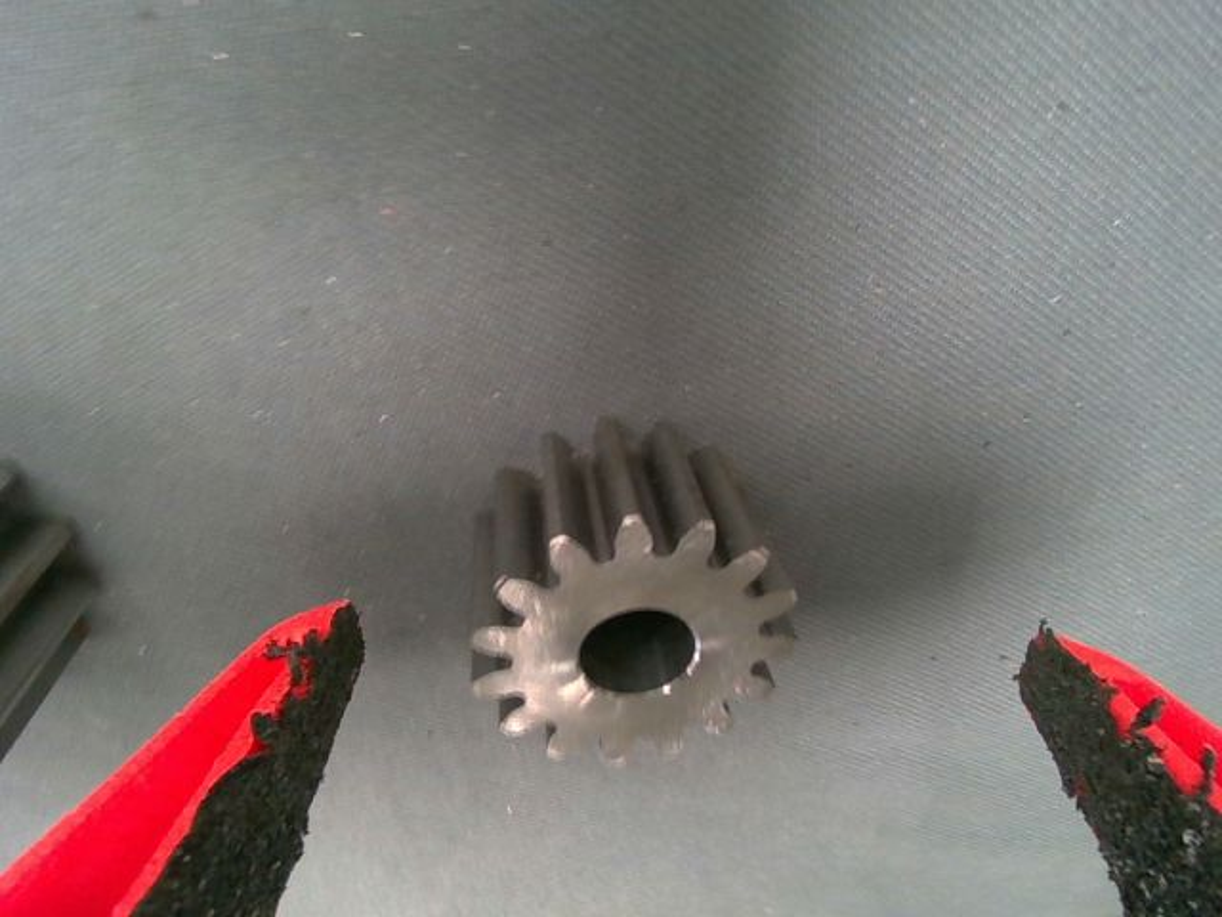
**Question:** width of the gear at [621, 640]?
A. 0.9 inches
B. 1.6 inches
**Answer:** B

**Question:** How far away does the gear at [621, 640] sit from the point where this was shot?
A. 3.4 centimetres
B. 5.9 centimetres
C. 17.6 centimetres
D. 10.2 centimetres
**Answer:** D

